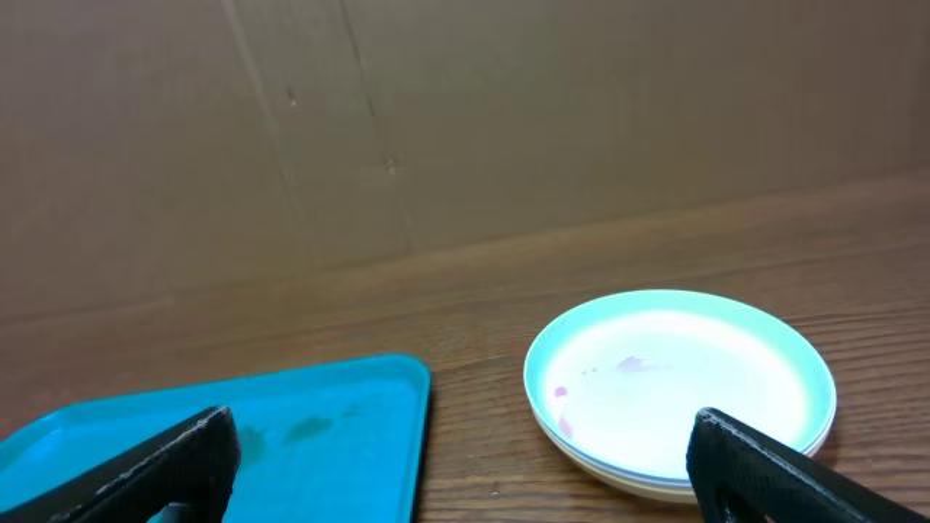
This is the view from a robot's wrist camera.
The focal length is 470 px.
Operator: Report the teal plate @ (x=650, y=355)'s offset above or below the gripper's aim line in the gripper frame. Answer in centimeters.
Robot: In the gripper's own frame, the vertical correction needed to align with the teal plate @ (x=650, y=355) is 14.0 centimeters down.
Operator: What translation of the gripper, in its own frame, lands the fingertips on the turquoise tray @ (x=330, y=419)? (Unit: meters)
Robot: Using the gripper's own axes, the move from the fingertips to the turquoise tray @ (x=330, y=419) is 0.106 meters to the left, 0.203 meters down and 0.218 meters forward.
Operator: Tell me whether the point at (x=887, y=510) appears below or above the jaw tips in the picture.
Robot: In the picture, the point at (x=887, y=510) is below the jaw tips.
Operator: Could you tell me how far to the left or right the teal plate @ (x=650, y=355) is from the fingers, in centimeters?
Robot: The lateral offset of the teal plate @ (x=650, y=355) from the gripper fingertips is 14.0 centimeters to the right.
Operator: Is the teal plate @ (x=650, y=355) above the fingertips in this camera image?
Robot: Yes.
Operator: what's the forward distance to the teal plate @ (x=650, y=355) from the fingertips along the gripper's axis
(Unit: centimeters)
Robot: Projected onto the approach axis, the distance from the fingertips to the teal plate @ (x=650, y=355) comes to 22.0 centimeters.
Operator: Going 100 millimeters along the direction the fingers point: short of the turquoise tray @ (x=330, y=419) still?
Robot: Yes
